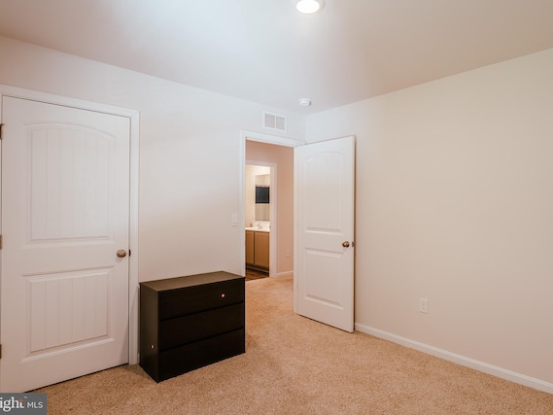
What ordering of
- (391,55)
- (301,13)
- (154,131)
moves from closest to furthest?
1. (301,13)
2. (391,55)
3. (154,131)

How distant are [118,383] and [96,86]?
224cm

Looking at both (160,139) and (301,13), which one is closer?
(301,13)

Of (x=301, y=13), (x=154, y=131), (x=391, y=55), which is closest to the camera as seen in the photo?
(x=301, y=13)

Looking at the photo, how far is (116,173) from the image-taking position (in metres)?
2.75

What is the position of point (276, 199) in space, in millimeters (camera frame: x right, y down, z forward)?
(7, -139, 5990)

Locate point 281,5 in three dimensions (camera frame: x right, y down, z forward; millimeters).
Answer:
(29, -1135, 1880)

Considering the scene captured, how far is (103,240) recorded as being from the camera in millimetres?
2712

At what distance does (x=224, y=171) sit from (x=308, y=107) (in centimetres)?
122

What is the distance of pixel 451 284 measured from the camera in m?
2.81

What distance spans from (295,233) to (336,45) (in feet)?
7.49

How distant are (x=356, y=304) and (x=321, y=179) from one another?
4.68ft

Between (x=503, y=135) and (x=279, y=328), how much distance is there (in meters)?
2.74

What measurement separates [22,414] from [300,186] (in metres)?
3.05

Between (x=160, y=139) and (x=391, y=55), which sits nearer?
(x=391, y=55)

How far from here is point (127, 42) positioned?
2.35 m

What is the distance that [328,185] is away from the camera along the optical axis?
3709 mm

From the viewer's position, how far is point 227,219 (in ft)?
11.2

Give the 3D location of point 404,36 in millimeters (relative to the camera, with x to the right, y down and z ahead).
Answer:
(851, -1132, 2182)

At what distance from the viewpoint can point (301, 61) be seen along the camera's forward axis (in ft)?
8.49

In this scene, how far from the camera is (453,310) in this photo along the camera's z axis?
2.79 meters

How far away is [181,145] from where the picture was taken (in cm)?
311
